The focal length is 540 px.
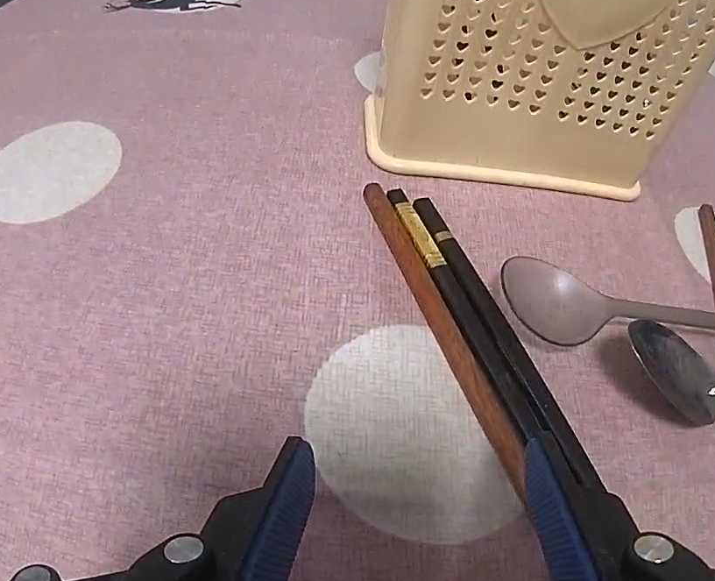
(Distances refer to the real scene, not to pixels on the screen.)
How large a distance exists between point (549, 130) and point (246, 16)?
0.219 meters

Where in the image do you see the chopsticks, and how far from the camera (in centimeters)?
[463, 318], 16.5 centimeters

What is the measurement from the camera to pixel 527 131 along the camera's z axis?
204mm

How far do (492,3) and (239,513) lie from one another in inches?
6.59

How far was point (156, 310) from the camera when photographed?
16.2 centimetres

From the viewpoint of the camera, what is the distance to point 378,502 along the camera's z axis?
0.131 meters

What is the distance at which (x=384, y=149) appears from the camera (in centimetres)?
21.7

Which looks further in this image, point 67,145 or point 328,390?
point 67,145

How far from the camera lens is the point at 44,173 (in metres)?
0.198

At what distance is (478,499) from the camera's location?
0.134 meters

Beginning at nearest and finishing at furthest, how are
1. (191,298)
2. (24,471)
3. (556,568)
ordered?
(556,568)
(24,471)
(191,298)

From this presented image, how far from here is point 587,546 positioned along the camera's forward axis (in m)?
0.074

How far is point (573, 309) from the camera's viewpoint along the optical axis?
6.92 inches

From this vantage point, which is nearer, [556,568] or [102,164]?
[556,568]

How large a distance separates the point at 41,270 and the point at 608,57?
22.0 centimetres

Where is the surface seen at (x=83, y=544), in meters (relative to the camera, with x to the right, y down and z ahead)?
(-0.072, 0.063, 0.113)

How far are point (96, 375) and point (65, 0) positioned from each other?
0.342m

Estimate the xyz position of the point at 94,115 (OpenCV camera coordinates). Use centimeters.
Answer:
(-12.8, -8.4, 22.8)
